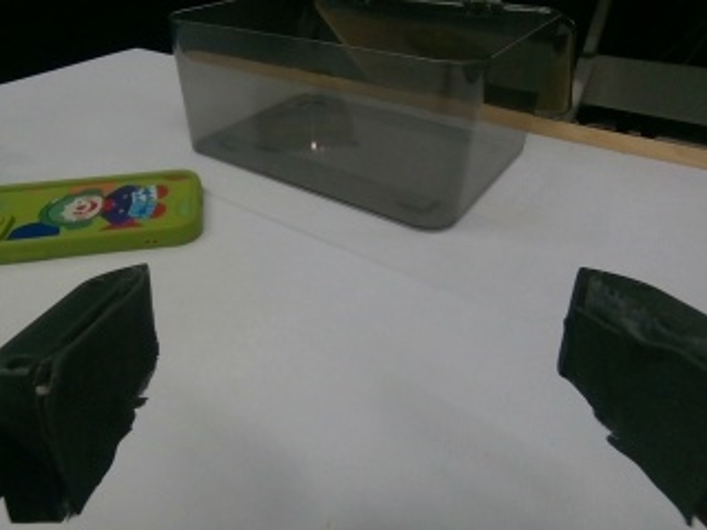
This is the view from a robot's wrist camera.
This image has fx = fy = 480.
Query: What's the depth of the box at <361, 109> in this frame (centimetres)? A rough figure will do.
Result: About 27 cm.
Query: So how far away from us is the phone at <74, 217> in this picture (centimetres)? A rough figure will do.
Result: The camera is 27 cm from the phone at <74, 217>.
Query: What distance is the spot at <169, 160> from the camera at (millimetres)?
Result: Its depth is about 363 mm.
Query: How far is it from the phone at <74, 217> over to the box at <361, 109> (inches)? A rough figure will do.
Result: Somewhere around 7 in.
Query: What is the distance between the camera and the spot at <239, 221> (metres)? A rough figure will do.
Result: Roughly 0.30 m.
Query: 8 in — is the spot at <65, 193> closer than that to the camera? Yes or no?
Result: No.
